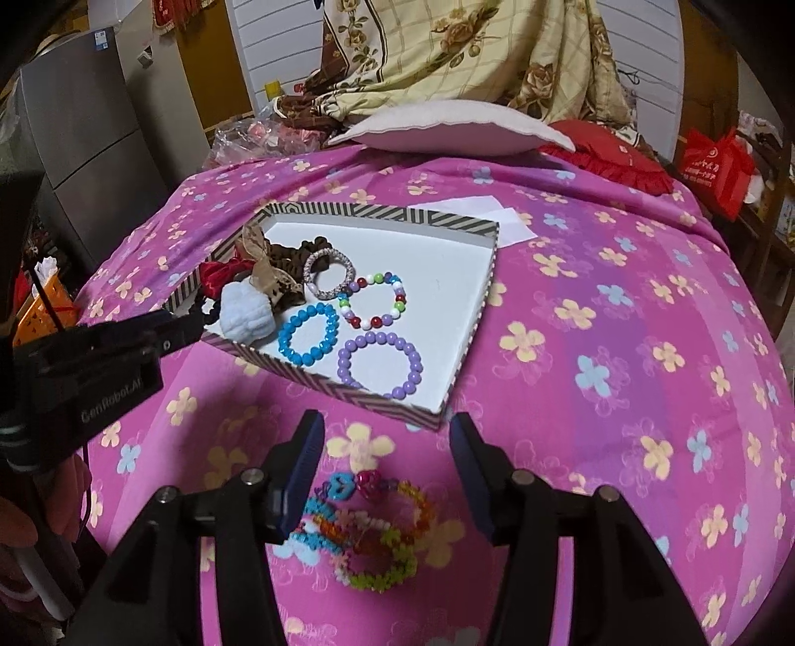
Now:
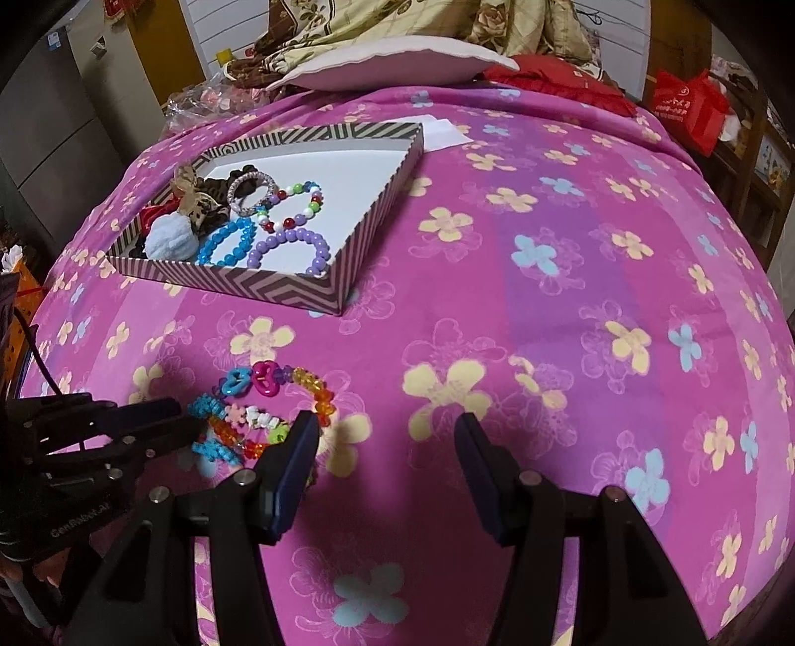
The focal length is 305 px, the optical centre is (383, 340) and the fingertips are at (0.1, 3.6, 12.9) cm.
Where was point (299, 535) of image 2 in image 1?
[397, 612]
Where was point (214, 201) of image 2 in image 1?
[293, 279]
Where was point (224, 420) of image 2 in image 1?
[333, 523]
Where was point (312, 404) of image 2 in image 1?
[414, 511]
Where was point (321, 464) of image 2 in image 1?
[422, 558]
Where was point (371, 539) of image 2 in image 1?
[458, 611]
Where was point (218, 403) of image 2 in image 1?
[328, 508]
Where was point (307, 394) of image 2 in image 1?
[409, 502]
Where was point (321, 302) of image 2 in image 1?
[425, 424]
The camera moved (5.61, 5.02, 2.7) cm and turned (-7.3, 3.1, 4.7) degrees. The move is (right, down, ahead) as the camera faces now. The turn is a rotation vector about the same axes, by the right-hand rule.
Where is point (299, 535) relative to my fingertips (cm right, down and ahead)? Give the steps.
In image 1: (397, 612)
Lens distortion: too large to triangulate
Depth by eye ≈ 12.3 cm
Right of the camera ≈ -4.1 cm
Down from the camera ≈ 9.6 cm
Offset = (right, down, depth) - fingertips = (-4.1, 9.6, 12.3) - (0.1, 3.6, 12.9) = (-4.2, 6.0, -0.6) cm
Would closing now pinch that exact spot? no
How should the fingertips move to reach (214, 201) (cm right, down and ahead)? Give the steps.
In image 1: (293, 279)
Lens distortion: too large to triangulate
Depth by eye ≈ 23.4 cm
Right of the camera ≈ -16.0 cm
Down from the camera ≈ -13.1 cm
Offset = (right, down, depth) - fingertips = (-16.0, -13.1, 23.4) - (0.1, 3.6, 12.9) = (-16.1, -16.7, 10.5) cm
Would closing now pinch that exact spot? no
